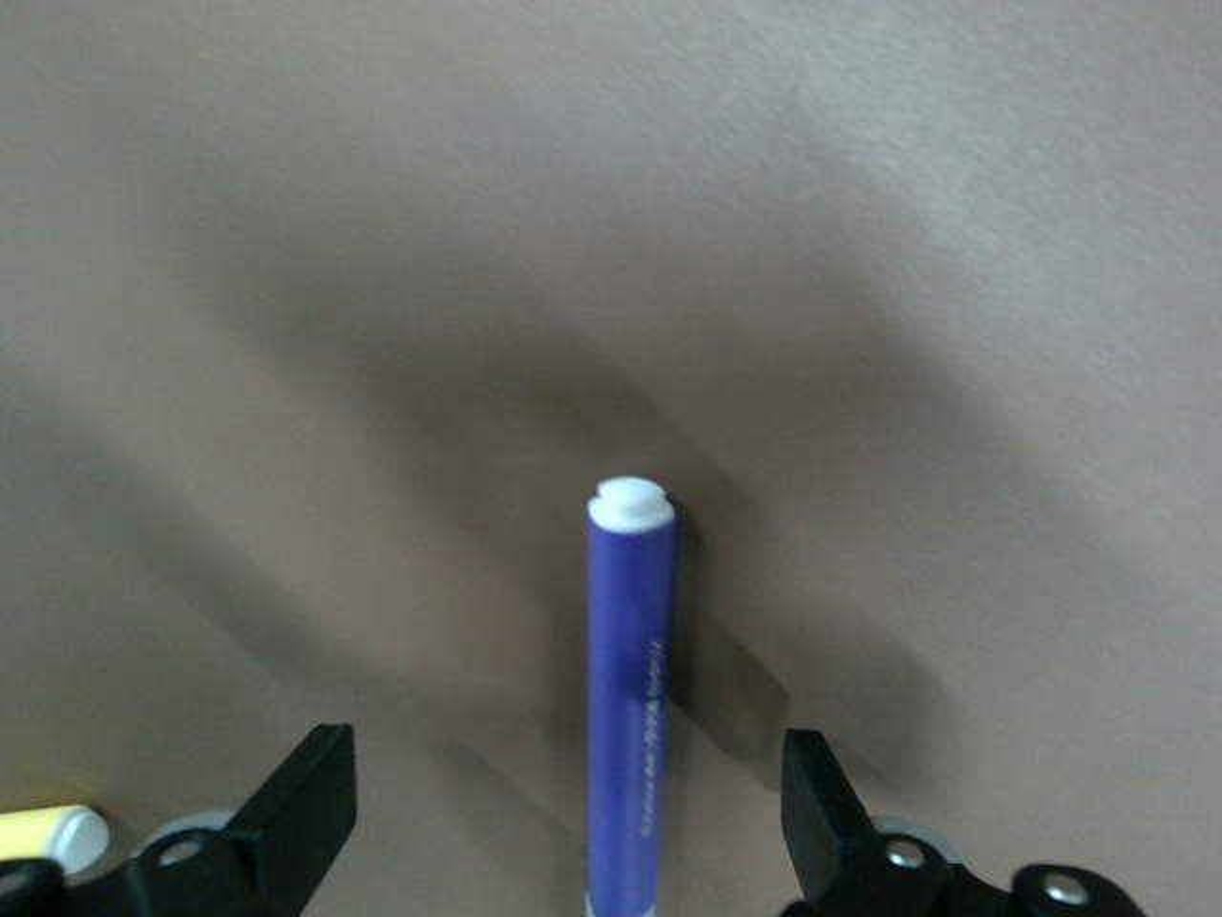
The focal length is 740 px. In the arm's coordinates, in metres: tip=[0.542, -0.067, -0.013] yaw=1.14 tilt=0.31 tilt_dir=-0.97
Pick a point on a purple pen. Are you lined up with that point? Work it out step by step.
Purple pen: at (631, 526)
Where the gripper would land: (570, 746)
Gap right in the image ≈ 0.016 m
Gap up in the image ≈ 0.061 m
Image right, in the arm's axes = (cos(yaw), sin(yaw)) = (cos(1.14), sin(1.14)) = (0.418, 0.909)
Image up, in the arm's axes = (-sin(yaw), cos(yaw)) = (-0.909, 0.418)
Move = gap right × image right + gap up × image up = 0.016 × (0.418, 0.909) + 0.061 × (-0.909, 0.418) = (-0.049, 0.040) m
Target = tip + move = (0.542, -0.067) + (-0.049, 0.040) = (0.493, -0.027) m
Distance to move = √((-0.049)² + 0.040²) = 0.063 m
Lined up (within 0.02 m)? 0.063 ≥ 0.02, so no
